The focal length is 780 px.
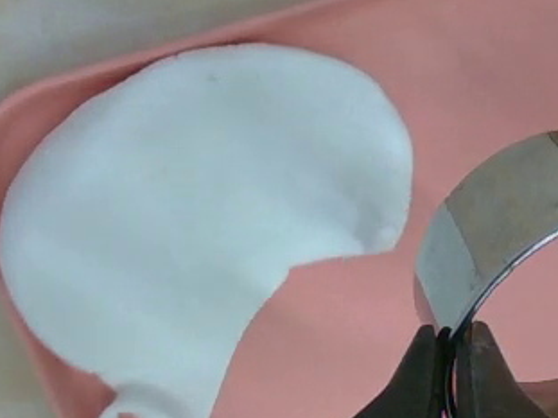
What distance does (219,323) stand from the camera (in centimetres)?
24.5

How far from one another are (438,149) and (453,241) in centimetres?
11.2

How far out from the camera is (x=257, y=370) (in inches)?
10.04

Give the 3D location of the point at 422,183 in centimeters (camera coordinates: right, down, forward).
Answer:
(4.7, -0.8, 25.1)

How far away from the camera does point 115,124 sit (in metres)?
0.228

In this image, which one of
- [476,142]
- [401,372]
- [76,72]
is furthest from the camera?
[476,142]

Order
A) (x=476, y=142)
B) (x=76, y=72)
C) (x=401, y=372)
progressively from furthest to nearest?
(x=476, y=142)
(x=76, y=72)
(x=401, y=372)

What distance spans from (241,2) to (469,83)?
7.5 cm

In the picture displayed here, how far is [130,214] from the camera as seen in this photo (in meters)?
0.231

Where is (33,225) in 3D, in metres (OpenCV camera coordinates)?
(-0.064, 0.005, 0.228)

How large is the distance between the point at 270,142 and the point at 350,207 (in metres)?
0.032

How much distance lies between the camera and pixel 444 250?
14.5 centimetres

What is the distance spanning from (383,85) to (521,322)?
95 mm

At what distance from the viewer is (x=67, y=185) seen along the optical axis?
228 mm

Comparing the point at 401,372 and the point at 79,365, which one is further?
the point at 79,365

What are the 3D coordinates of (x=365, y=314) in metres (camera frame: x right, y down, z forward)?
(0.029, 0.035, 0.256)

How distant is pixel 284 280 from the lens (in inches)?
9.90

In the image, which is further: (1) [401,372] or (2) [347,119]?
(2) [347,119]

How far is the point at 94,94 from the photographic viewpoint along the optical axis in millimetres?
238

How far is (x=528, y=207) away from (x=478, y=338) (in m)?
0.026

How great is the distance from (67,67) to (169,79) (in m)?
0.033

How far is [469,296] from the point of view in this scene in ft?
0.418
